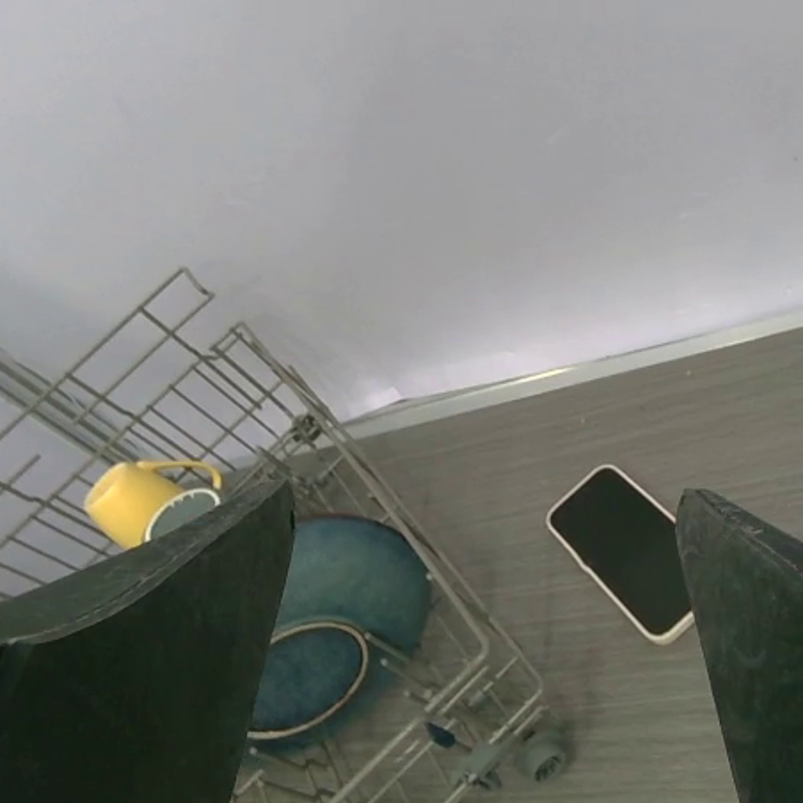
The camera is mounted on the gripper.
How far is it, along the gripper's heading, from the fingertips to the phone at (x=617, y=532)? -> 202 mm
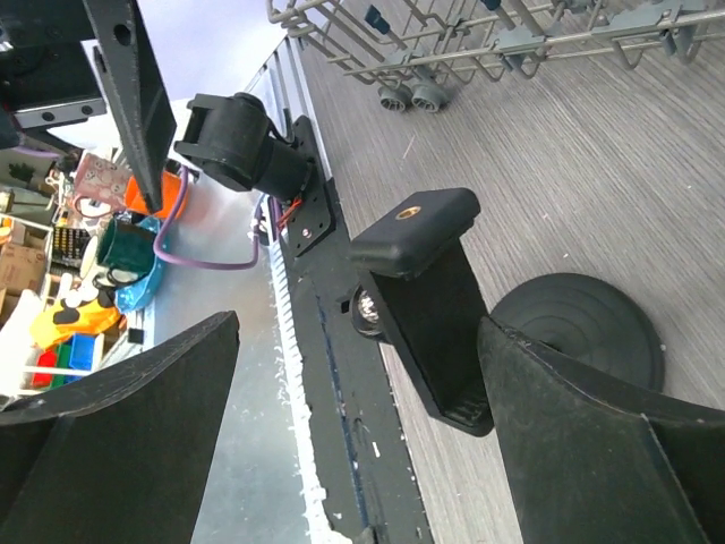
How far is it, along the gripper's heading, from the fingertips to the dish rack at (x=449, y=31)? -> 317 mm
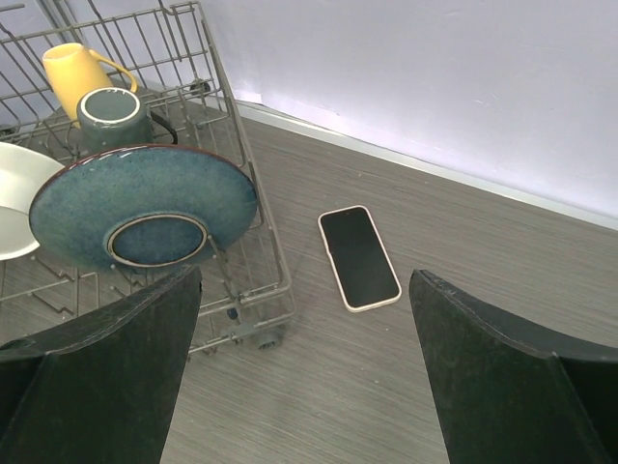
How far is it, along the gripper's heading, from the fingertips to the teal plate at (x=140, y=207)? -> 145 mm
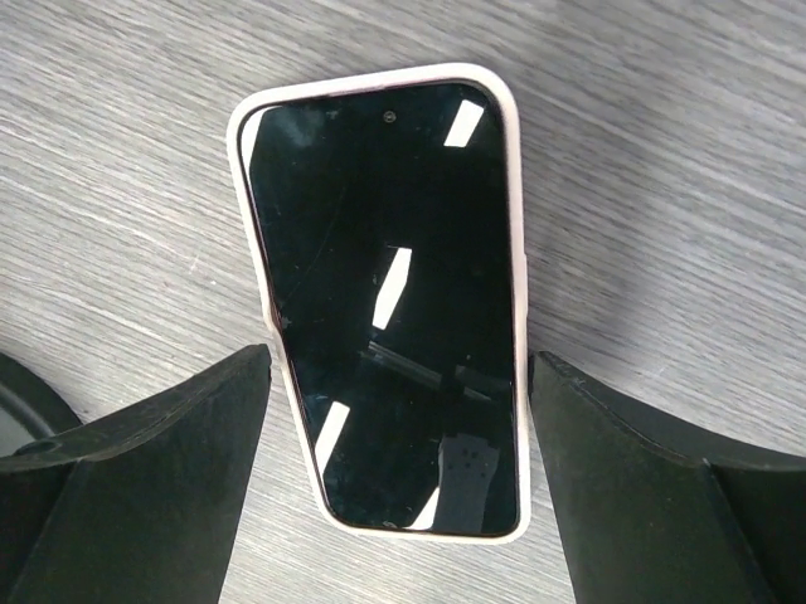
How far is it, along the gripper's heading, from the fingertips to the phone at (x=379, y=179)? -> 26 mm
